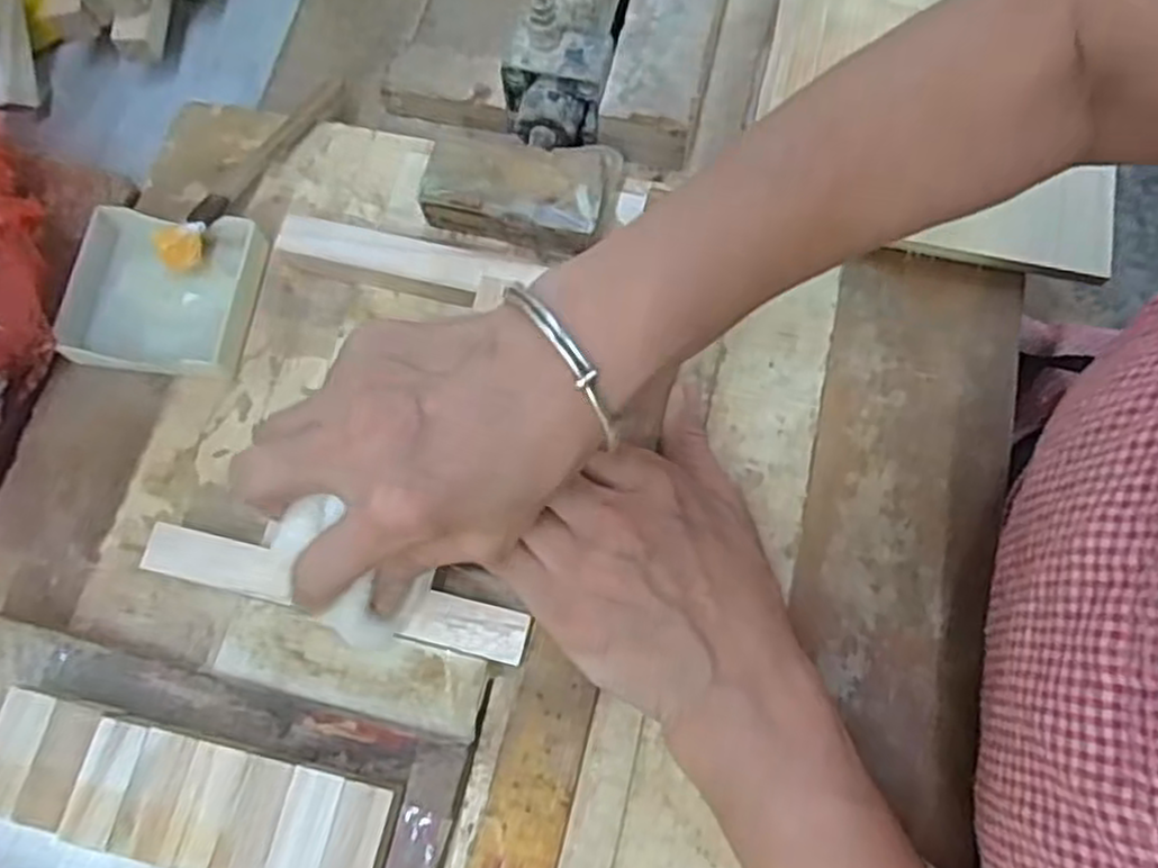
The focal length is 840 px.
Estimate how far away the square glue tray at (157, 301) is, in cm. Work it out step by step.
Edges: (65, 289), (259, 289)
True size: about 8.6 cm
Size in the image = 259 - 65 = 194 px
Distance from the camera = focal length * true size / size in the image = 840 * 8.6 / 194 = 37.2 cm
